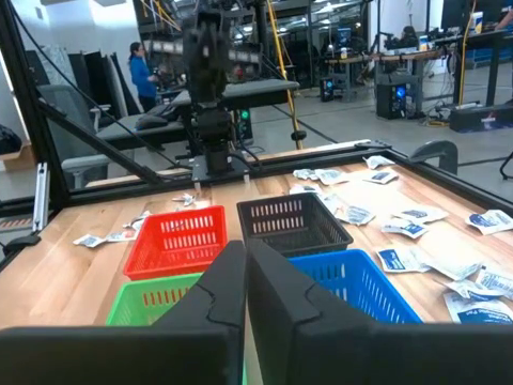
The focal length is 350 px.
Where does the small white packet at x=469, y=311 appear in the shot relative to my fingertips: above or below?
In the shot, the small white packet at x=469, y=311 is below the fingertips.

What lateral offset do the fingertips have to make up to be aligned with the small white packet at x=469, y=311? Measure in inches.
Probably 9 in right.

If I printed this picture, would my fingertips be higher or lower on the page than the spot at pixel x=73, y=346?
In the picture, the fingertips appear higher than the spot at pixel x=73, y=346.

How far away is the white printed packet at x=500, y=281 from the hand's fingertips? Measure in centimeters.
Around 36 cm to the white printed packet at x=500, y=281.

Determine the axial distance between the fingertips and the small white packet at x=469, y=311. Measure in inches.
6 in more.

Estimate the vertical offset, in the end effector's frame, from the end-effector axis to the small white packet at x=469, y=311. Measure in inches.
The up/down move of the end effector in its own frame that lines it up with the small white packet at x=469, y=311 is 6 in down.

